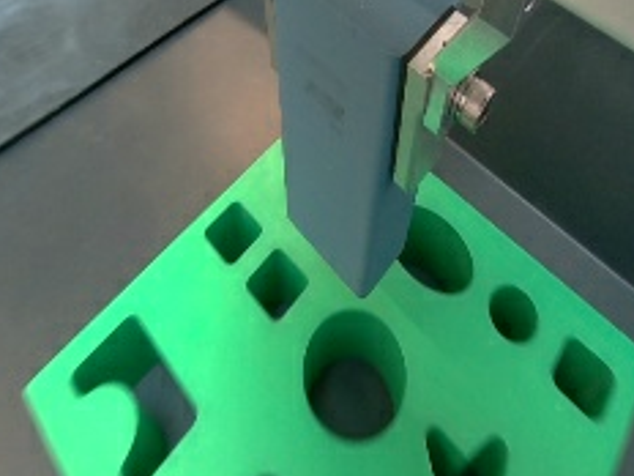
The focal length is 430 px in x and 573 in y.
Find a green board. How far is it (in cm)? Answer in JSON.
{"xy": [487, 376], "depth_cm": 21.4}
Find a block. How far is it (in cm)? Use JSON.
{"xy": [351, 4], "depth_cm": 11.8}
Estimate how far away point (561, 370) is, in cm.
24.2
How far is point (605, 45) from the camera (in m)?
0.262
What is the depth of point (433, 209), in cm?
26.4
